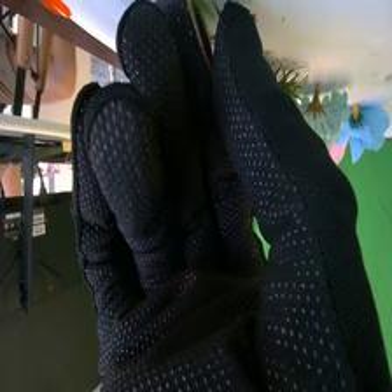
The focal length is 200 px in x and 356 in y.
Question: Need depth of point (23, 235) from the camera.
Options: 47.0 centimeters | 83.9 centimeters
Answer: 47.0 centimeters

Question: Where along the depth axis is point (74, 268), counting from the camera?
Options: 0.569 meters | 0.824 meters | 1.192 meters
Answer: 0.569 meters

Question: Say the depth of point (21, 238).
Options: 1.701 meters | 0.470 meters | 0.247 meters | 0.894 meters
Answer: 0.470 meters

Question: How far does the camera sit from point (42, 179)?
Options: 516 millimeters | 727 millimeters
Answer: 516 millimeters

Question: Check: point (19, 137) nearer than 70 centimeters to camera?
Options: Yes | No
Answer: Yes

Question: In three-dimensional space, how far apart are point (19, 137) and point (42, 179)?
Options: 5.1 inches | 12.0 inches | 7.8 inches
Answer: 5.1 inches

